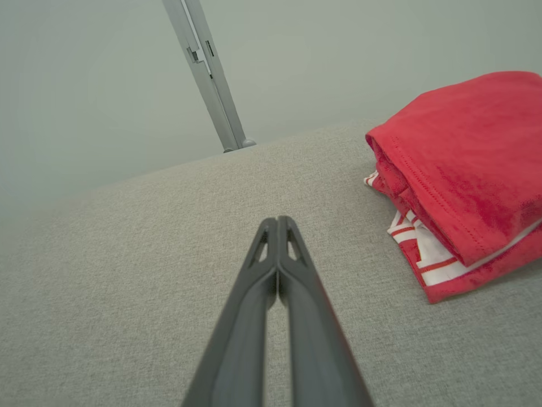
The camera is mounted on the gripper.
depth of the spot at pixel (x=534, y=56): 68 cm
straight-line distance the spot at pixel (x=42, y=181) to the spot at pixel (x=441, y=104): 104 cm
line length the spot at pixel (x=392, y=361) to the spot at pixel (x=534, y=56): 91 cm
the spot at pixel (x=441, y=104) compared to the spot at pixel (x=91, y=225), nearer: the spot at pixel (x=441, y=104)
dist the spot at pixel (x=389, y=129) to the spot at pixel (x=91, y=225): 39 cm
closer to camera (the spot at pixel (x=42, y=181) vs the spot at pixel (x=389, y=129)): the spot at pixel (x=389, y=129)
depth of the spot at pixel (x=87, y=337): 24 cm
lens-to-spot at pixel (x=392, y=361) distance: 18 cm
